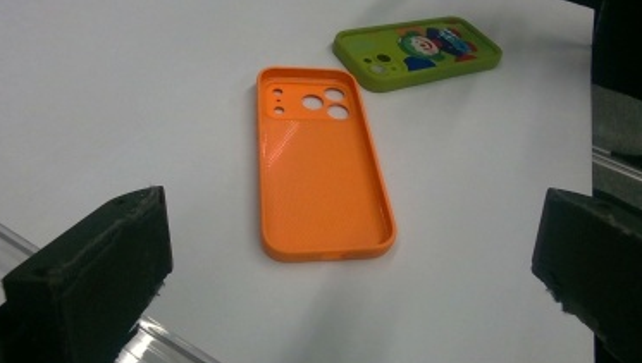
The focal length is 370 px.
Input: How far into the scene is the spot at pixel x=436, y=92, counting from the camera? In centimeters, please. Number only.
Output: 31.5
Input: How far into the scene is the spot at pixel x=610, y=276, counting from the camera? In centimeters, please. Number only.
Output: 6.7
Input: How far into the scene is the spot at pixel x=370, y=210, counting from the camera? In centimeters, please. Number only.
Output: 22.6
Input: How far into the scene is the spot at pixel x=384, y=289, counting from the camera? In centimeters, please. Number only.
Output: 19.8
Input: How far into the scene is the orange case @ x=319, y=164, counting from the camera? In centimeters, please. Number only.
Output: 24.2
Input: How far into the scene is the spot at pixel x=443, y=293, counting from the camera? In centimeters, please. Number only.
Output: 20.2
